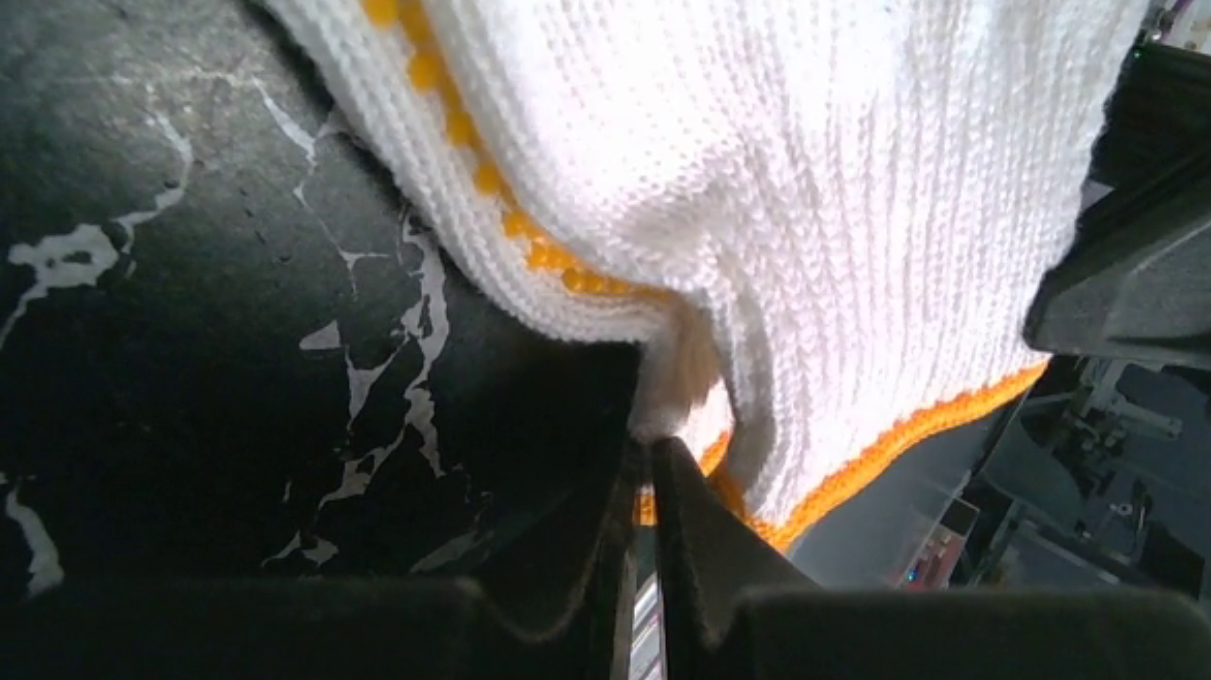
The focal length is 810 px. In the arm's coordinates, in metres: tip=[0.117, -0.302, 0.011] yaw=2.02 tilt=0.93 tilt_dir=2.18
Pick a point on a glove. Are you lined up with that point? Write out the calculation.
Glove: at (827, 118)
Going straight down, the gripper lands at: (627, 443)
Offset right in the image ≈ 0.011 m
Offset up in the image ≈ 0.068 m
Image right, in the arm's axes = (cos(yaw), sin(yaw)) = (cos(2.02), sin(2.02)) = (-0.434, 0.901)
Image up, in the arm's axes = (-sin(yaw), cos(yaw)) = (-0.901, -0.434)
Move = offset right * image right + offset up * image up = 0.011 * (-0.434, 0.901) + 0.068 * (-0.901, -0.434) = (-0.066, -0.020) m
Target = tip + move = (0.117, -0.302) + (-0.066, -0.020) = (0.051, -0.322) m
Length of the move = sqrt((-0.066)^2 + (-0.020)^2) = 0.069 m
Lined up (within 0.02 m)? 0.069 >= 0.02, so no
